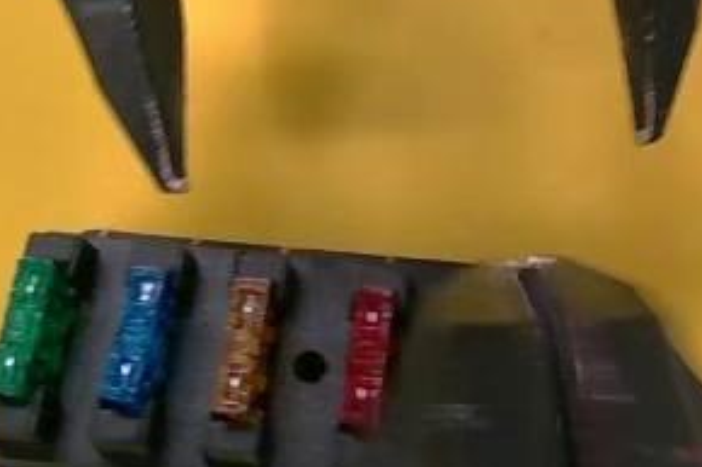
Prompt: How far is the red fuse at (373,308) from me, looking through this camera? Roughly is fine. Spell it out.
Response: Thirteen centimetres

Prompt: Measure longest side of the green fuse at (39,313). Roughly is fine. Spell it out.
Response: Two centimetres

